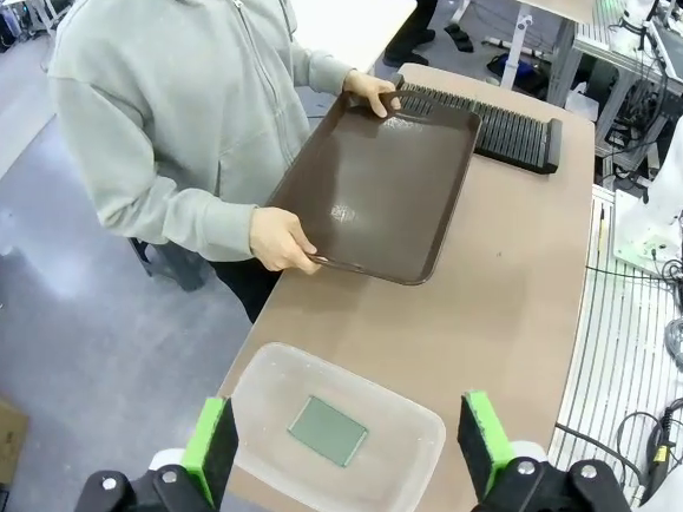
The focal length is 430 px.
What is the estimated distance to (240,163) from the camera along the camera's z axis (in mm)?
686

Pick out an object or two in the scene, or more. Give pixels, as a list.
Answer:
- clear box (264, 391)

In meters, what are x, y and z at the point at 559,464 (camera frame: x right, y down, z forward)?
(0.463, 0.438, 0.743)

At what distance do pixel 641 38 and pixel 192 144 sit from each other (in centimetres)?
193.3

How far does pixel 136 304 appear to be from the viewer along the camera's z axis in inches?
70.53

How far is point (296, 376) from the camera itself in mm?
740

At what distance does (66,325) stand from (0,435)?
65.1 centimetres

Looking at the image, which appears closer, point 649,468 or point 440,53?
point 649,468

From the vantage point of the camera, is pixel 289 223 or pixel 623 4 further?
pixel 623 4

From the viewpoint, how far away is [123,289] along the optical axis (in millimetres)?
1834

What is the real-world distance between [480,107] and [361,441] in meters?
0.870

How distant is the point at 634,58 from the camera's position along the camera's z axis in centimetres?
146.1

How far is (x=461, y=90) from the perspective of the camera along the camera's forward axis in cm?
110.3

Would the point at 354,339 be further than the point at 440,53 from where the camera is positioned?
No

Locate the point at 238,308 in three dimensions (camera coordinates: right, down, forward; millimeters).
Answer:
(-435, 220, 1758)

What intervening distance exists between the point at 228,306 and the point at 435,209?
4.270 ft

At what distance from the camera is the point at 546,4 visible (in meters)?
1.427

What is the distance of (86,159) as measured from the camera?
516 mm
